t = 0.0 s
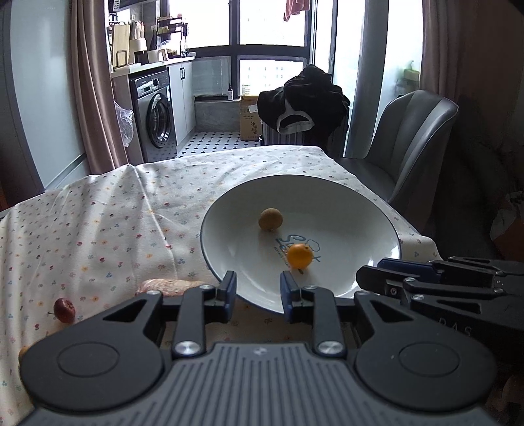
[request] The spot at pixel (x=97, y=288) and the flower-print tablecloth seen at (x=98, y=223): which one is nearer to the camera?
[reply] the spot at pixel (x=97, y=288)
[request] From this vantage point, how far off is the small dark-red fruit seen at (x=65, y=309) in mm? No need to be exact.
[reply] 167 mm
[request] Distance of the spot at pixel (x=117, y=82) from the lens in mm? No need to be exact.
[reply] 1119 mm
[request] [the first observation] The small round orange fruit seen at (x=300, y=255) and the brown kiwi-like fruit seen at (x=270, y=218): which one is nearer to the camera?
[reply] the small round orange fruit
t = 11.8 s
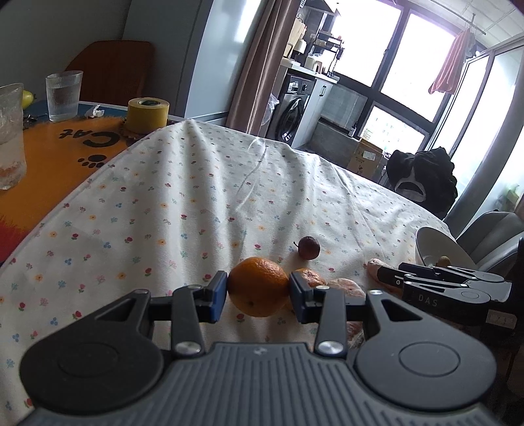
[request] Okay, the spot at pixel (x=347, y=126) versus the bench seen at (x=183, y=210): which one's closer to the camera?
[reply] the bench seen at (x=183, y=210)
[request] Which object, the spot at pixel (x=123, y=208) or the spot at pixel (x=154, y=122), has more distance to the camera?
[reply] the spot at pixel (x=154, y=122)
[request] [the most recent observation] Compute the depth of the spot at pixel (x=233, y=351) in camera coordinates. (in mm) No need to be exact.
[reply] 58 mm
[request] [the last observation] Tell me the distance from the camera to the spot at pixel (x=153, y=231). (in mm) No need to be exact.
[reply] 209 mm
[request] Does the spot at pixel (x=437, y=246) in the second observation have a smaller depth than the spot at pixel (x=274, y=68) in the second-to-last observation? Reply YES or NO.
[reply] YES
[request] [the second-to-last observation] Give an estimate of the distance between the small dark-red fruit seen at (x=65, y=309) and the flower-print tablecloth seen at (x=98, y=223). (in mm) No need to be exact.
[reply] 153 mm
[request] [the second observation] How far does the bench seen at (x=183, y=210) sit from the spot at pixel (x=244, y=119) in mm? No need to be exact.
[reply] 1025 mm
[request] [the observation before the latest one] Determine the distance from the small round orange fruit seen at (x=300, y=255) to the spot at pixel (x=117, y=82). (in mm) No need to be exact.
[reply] 1524 mm
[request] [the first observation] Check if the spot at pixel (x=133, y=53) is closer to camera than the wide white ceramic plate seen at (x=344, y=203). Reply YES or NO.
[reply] NO
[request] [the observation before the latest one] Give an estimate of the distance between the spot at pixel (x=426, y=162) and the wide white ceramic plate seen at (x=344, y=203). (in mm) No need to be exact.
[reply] 670 mm
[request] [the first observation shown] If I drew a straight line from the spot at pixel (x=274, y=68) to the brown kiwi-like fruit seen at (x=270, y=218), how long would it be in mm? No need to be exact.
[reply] 2603 mm
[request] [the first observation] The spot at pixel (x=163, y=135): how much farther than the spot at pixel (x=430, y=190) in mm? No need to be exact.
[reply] 764 mm
